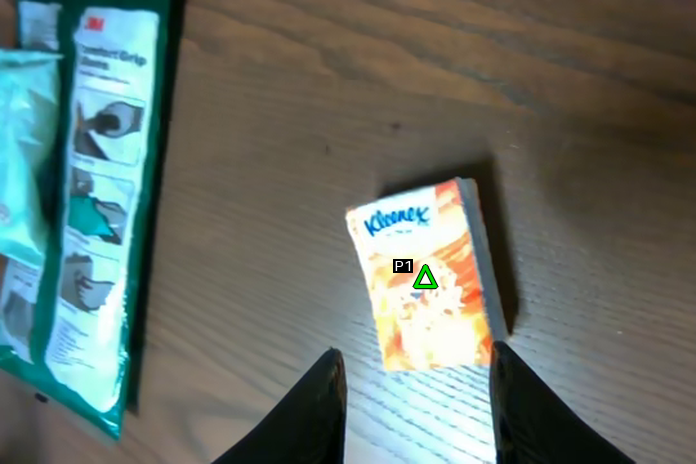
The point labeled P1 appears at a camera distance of 16 centimeters.
